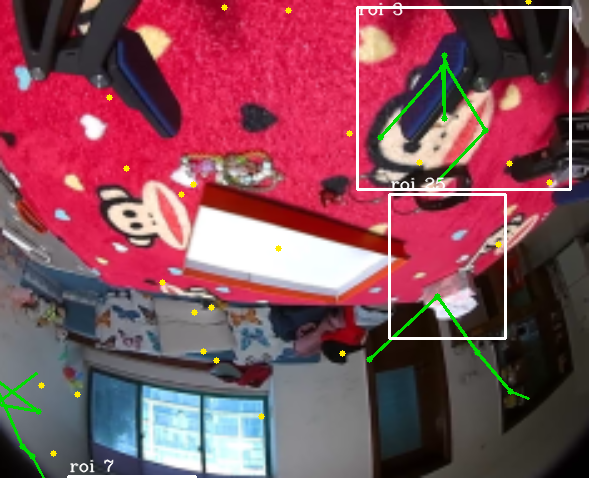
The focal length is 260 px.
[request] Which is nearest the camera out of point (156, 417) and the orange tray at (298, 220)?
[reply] the orange tray at (298, 220)
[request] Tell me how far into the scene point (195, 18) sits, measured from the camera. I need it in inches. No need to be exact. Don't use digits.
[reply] five inches
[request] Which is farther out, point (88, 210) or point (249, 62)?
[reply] point (88, 210)
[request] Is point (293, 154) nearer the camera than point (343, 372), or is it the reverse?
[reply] point (293, 154)
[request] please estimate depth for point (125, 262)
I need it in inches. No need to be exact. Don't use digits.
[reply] seventeen inches
